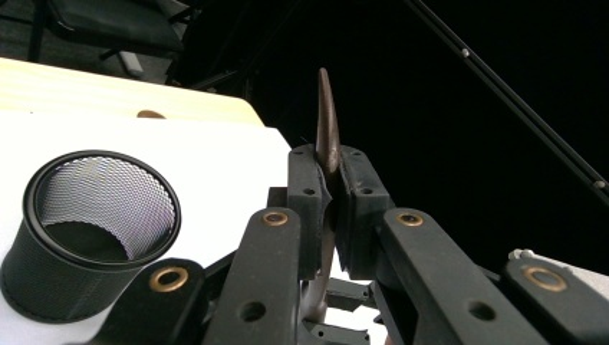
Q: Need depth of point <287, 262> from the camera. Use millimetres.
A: ~61mm
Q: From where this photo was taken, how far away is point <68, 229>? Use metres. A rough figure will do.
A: ~0.26m
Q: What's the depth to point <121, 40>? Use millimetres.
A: ~901mm
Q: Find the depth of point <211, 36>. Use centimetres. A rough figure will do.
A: ~136cm
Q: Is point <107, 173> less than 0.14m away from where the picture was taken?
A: No
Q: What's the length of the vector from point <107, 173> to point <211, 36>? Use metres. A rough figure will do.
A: ~1.30m
